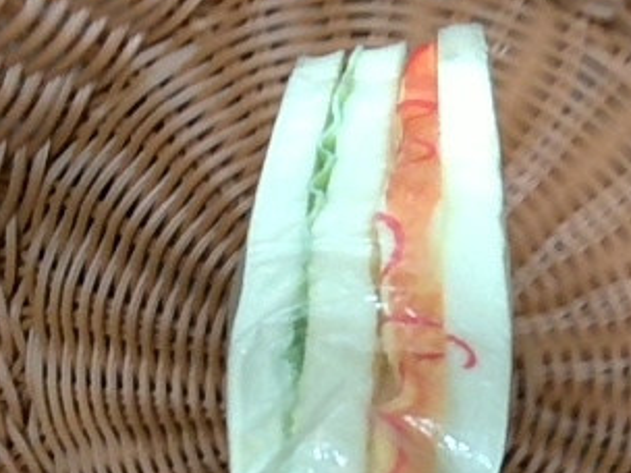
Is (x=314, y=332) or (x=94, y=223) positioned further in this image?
(x=94, y=223)

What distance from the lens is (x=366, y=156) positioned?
0.172m

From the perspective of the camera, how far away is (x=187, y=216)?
0.235 metres

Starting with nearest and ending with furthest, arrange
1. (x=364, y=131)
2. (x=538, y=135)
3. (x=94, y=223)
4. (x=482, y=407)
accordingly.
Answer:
(x=482, y=407)
(x=364, y=131)
(x=538, y=135)
(x=94, y=223)

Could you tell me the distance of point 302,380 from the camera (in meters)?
0.143

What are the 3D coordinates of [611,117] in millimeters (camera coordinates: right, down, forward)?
(78, -32, 207)

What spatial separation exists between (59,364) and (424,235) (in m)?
0.137

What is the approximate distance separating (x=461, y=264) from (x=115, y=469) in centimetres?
14.2

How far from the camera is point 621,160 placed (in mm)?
207

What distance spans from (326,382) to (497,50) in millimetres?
115

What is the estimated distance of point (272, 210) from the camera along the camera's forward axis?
0.171 meters

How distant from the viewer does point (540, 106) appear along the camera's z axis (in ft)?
0.694

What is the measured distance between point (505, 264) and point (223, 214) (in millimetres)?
104

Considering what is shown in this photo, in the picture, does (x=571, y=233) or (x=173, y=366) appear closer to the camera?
(x=571, y=233)

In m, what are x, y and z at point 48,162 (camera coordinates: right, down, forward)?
(-0.073, -0.020, 0.239)

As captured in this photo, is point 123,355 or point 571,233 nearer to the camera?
point 571,233

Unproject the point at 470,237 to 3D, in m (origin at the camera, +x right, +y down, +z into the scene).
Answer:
(0.030, 0.000, 0.154)

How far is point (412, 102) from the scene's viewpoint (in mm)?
178

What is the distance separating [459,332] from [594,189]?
0.088m

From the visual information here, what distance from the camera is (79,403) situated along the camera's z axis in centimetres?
24.3

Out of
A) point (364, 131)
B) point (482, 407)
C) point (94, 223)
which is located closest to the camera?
point (482, 407)

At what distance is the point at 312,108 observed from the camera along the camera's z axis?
0.186 meters

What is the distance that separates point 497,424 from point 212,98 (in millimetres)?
131
